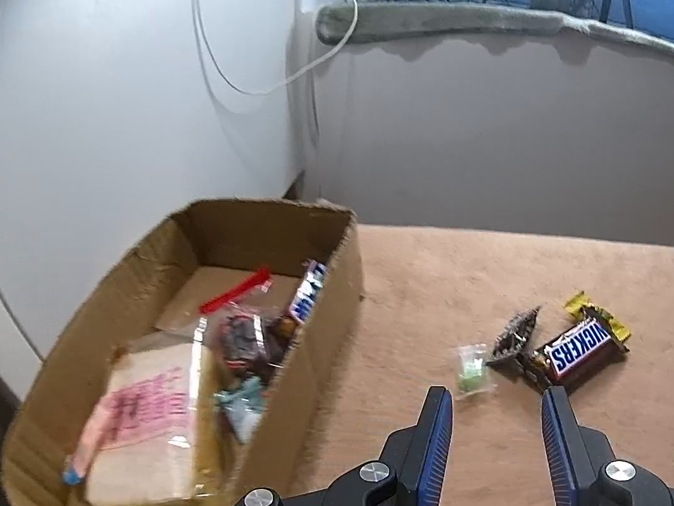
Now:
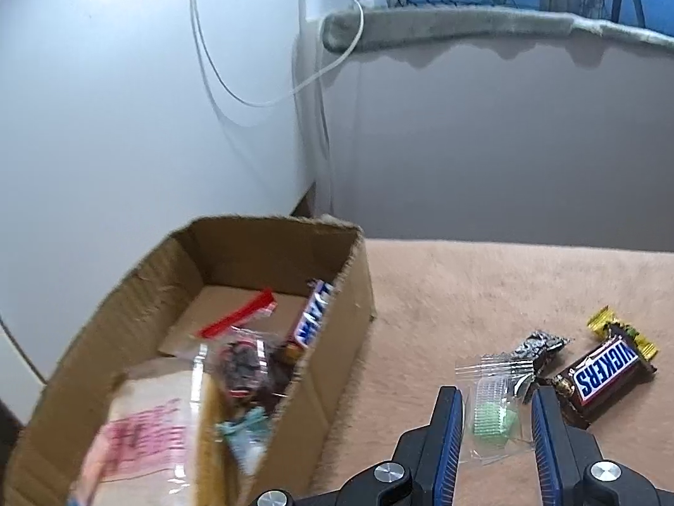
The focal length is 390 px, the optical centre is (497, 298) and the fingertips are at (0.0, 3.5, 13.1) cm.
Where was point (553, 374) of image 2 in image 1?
[531, 350]
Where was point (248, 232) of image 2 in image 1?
[244, 214]
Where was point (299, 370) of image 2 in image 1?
[294, 344]
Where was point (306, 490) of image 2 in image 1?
[298, 461]
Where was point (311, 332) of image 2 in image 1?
[305, 307]
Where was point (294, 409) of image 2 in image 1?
[288, 379]
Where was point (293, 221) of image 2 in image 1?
[289, 204]
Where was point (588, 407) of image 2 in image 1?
[563, 381]
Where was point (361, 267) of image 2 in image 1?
[354, 248]
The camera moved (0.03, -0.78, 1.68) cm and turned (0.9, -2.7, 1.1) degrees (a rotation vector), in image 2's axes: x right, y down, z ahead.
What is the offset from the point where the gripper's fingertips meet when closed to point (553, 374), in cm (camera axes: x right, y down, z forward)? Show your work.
In image 1: (531, 350)
Lens distortion: small
With the camera's turn undone = (531, 350) rotated by (-0.9, 2.7, -1.1) degrees = (551, 356)
Disparity in y = 356 − 374 = -18 px
Pixels from centre = 356 − 298 = 58 px
Depth = (focal length × move down − pixels from centre × move ahead) ÷ disparity = (390 × (-0.78) − 58 × 1.68) ÷ (-18) = (-304.2 − 97.44) ÷ (-18) = -401.64 ÷ (-18) = 22.3 cm
Right of the camera = (x − centre x) × depth ÷ focal length = (553 − 497) × 22.3 ÷ 390 = 3.2 cm
Down from the camera = (y − centre y) × depth ÷ focal length = (374 − 298) × 22.3 ÷ 390 = 4.3 cm
Offset = (right, down, depth) − fingertips = (3.2, 4.3, 22.3) − (0.0, 3.5, 13.1) = (3.2, 0.8, 9.2) cm
Between the fingers? no
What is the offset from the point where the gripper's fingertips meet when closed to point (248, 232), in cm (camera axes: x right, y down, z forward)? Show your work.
In image 1: (244, 214)
Lens distortion: too large to triangulate
Depth by eye ≈ 23.0 cm
Right of the camera ≈ -17.5 cm
Down from the camera ≈ -4.6 cm
Offset = (right, down, depth) − fingertips = (-17.5, -4.6, 23.0) − (0.0, 3.5, 13.1) = (-17.5, -8.1, 9.9) cm
Between the fingers? no
